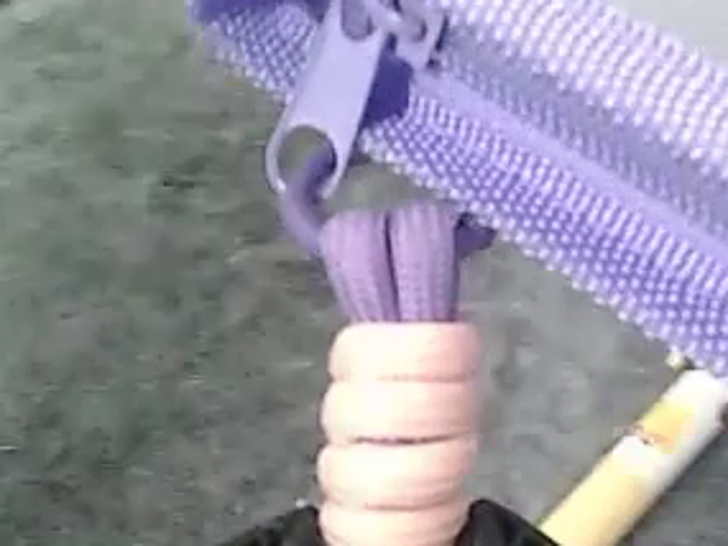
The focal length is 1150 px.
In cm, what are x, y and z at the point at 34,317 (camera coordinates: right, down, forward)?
(-6.1, 0.9, 22.0)

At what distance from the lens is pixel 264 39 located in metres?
0.146

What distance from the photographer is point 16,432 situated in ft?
0.702

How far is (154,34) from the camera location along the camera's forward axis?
234mm

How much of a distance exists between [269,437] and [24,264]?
0.058 m

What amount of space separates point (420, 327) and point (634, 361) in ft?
0.312

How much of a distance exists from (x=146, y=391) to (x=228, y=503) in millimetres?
26

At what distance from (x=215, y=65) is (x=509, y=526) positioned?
134 millimetres

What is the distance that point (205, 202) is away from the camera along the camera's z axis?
222 millimetres

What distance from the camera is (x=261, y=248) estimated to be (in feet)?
0.713

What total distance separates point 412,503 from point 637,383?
0.093m

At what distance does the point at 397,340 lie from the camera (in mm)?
115

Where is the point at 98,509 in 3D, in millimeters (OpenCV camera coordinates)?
(-47, 42, 207)

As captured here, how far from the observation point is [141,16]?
23.6 cm

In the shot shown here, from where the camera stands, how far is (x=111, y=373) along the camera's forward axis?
0.215 m

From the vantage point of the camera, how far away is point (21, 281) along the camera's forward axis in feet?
0.731

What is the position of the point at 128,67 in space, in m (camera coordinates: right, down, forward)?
(-0.045, -0.040, 0.233)
